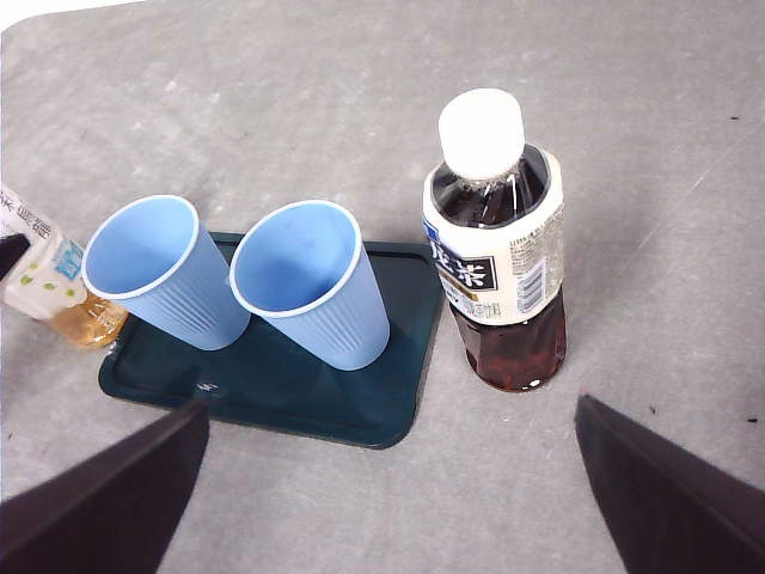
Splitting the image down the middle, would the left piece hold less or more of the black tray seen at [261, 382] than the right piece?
more
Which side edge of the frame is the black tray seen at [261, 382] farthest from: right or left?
right
